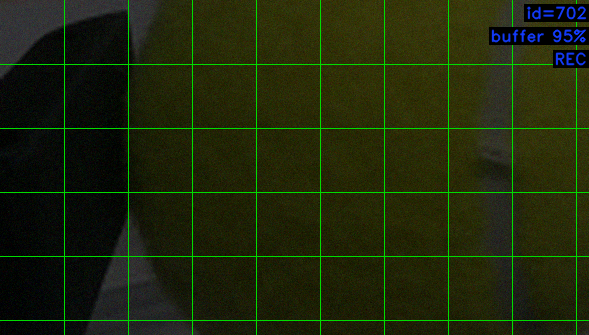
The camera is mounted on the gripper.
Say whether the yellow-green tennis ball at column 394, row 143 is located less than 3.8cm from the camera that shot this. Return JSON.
{"value": false}

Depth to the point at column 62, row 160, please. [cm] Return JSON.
{"value_cm": 8.4}

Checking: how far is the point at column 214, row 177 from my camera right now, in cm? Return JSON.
{"value_cm": 8.4}

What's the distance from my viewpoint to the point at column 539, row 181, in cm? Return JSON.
{"value_cm": 7.7}

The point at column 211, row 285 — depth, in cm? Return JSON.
{"value_cm": 8.9}

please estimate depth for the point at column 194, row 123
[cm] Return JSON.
{"value_cm": 8.5}

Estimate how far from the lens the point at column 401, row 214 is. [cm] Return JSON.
{"value_cm": 7.7}

